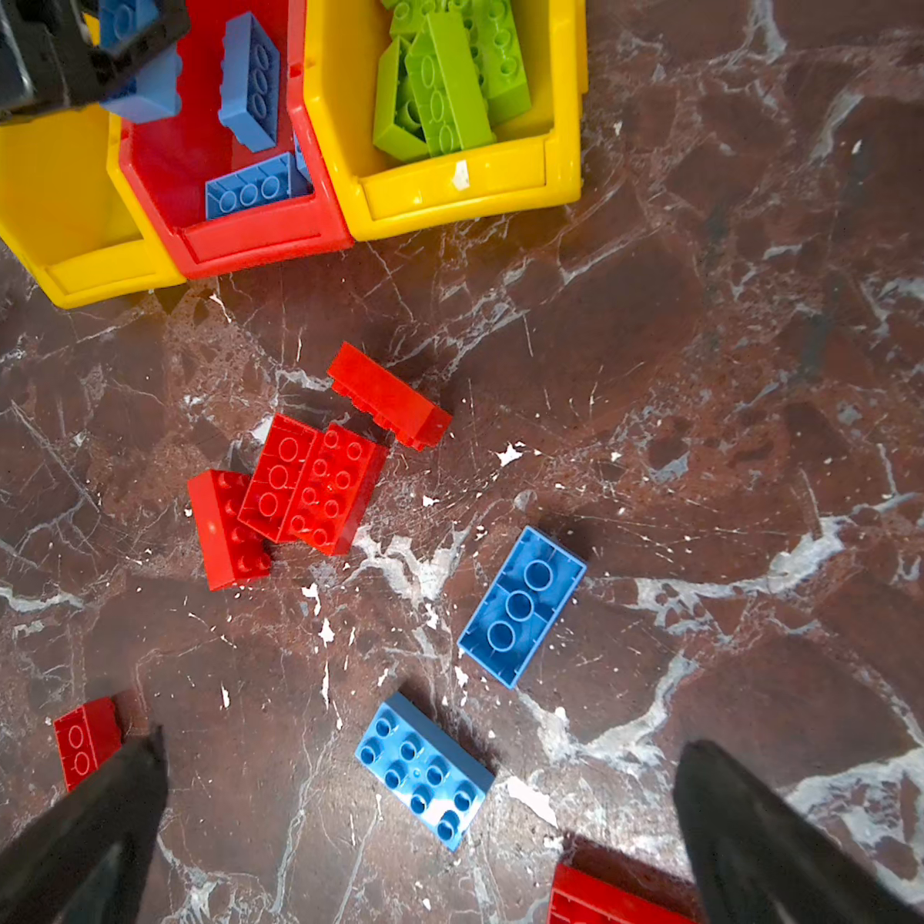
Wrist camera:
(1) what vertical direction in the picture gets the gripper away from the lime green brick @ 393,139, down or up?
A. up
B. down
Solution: B. down
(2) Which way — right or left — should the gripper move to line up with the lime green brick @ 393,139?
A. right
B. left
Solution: B. left
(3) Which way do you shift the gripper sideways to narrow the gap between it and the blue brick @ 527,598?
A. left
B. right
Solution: B. right
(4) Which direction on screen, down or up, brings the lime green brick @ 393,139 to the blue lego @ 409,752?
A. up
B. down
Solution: B. down
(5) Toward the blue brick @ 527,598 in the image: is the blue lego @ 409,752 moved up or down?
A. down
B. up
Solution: B. up
